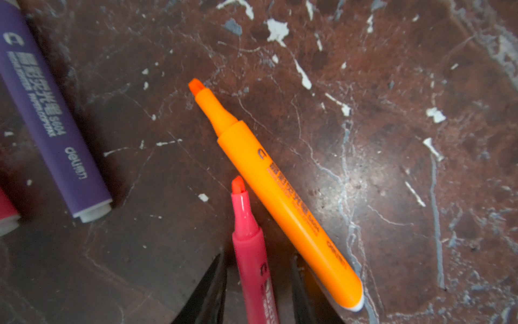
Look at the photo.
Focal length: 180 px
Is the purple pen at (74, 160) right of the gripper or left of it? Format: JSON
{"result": "left"}
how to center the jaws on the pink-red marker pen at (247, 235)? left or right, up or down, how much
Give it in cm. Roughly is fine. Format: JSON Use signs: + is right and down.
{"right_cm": -1, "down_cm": -2}
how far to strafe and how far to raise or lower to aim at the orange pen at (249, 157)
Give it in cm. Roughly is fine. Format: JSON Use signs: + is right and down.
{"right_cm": 0, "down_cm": -5}
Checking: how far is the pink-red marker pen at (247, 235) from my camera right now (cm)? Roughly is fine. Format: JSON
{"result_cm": 8}
